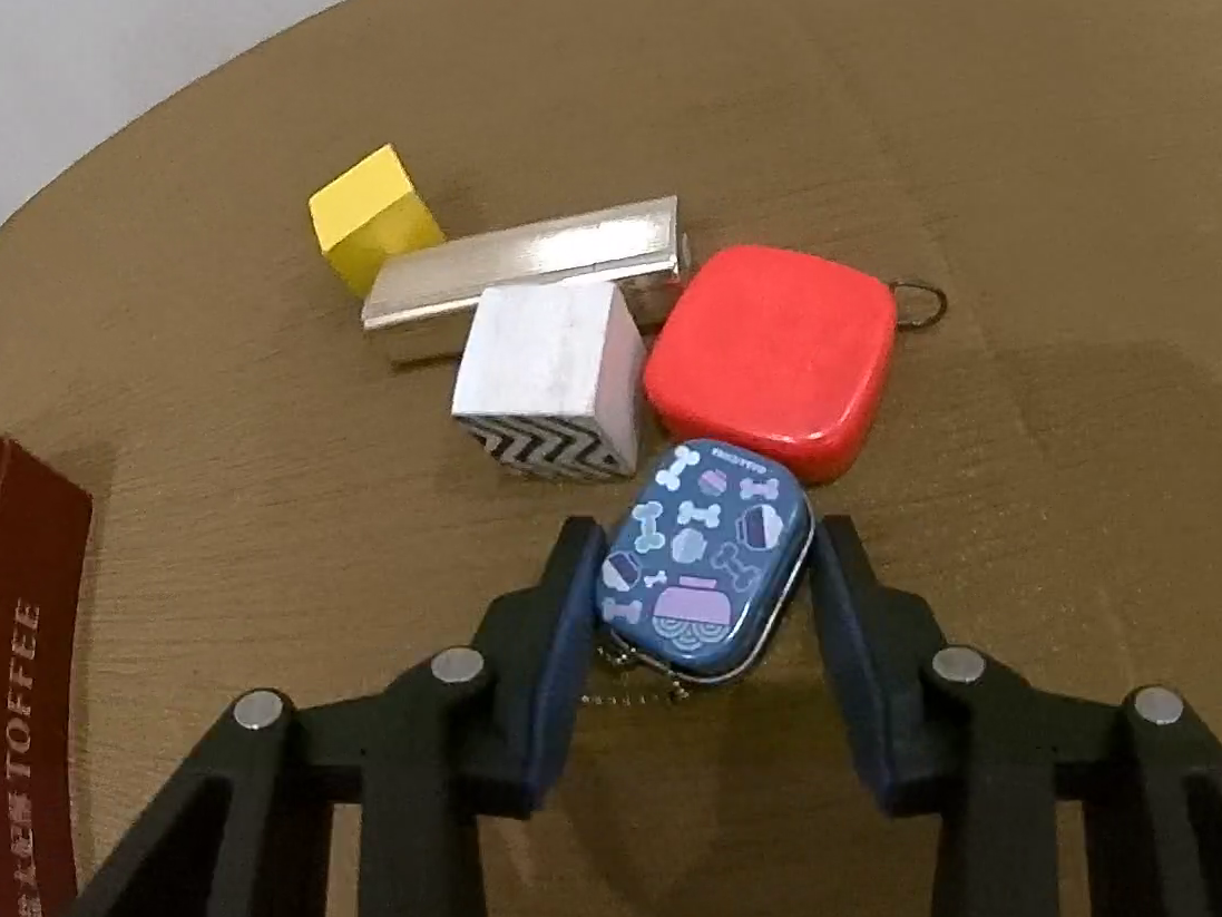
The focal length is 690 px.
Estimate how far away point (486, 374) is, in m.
0.132
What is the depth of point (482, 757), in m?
0.065
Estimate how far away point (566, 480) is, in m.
0.148
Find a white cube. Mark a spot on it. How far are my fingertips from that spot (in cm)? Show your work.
Where the fingertips would meet: pixel (715, 547), depth ≈ 12.9 cm
White cube: pixel (553, 358), depth ≈ 13.1 cm
Forward = object depth − fingertip depth = 13.1 − 12.9 = 0.2 cm
Right of the fingertips ≈ -3.1 cm
Down from the fingertips ≈ -3.6 cm
Straight-line distance = √(forward² + right² + down²) = √(0.2² + (-3.1)² + (-3.6)²) = 4.8 cm
